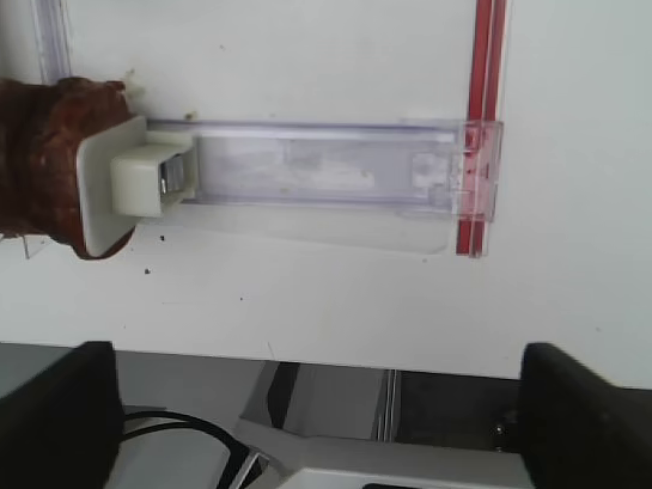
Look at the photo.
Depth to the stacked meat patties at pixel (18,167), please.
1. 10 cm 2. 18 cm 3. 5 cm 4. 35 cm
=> 2
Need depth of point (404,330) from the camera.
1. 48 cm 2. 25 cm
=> 2
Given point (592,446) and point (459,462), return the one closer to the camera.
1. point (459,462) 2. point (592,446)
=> 2
